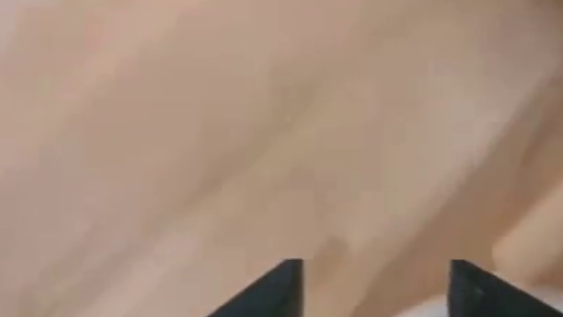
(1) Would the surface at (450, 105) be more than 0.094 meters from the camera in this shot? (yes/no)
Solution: yes
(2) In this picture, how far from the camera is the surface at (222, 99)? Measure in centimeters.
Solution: 22.0 centimeters
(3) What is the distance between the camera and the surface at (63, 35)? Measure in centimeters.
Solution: 22.1 centimeters
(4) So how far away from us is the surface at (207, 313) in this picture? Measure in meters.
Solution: 0.214 meters
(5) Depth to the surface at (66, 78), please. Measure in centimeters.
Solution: 22.0 centimeters
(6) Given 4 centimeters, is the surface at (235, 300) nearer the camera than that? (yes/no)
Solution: no
